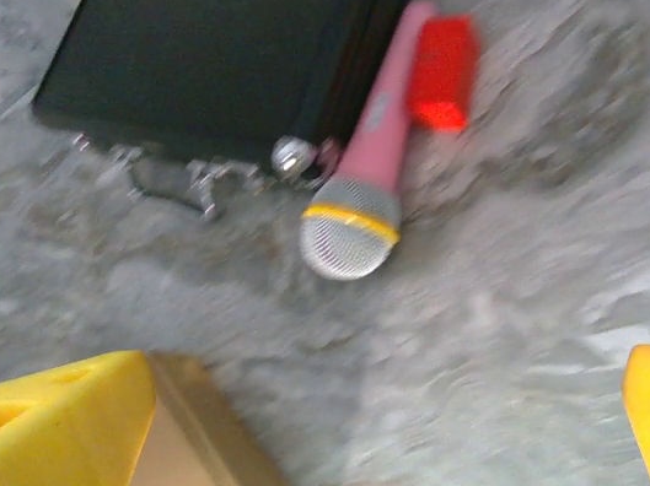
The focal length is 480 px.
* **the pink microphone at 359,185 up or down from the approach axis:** down
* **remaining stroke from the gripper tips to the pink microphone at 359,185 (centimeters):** 16.2
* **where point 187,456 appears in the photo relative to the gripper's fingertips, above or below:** below
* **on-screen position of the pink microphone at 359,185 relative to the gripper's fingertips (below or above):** above
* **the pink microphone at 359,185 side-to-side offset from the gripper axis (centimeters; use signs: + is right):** -1.3
